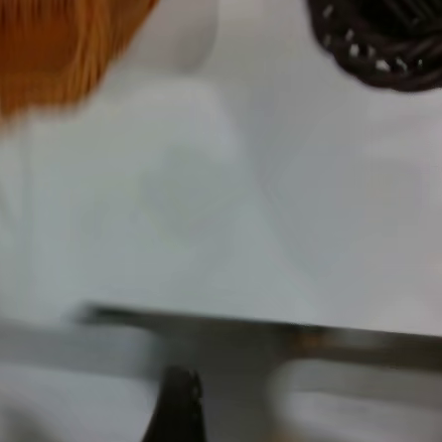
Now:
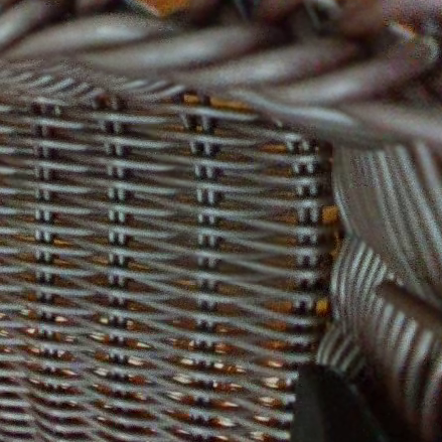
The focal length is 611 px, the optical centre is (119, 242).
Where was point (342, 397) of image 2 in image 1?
on the gripper
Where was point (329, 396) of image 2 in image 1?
on the gripper
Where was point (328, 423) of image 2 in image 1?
on the gripper
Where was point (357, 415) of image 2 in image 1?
on the gripper
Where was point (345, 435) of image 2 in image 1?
on the gripper
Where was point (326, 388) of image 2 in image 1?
on the gripper
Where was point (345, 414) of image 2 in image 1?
on the gripper
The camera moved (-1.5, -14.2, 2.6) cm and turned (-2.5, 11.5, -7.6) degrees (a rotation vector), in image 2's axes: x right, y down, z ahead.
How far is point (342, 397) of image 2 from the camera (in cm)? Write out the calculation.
Match in image 1: it moves with the camera, so can't triangulate
Estimated depth ≈ 10.8 cm
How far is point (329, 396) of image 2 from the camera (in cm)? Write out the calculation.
Match in image 1: it moves with the camera, so can't triangulate
Estimated depth ≈ 10.9 cm
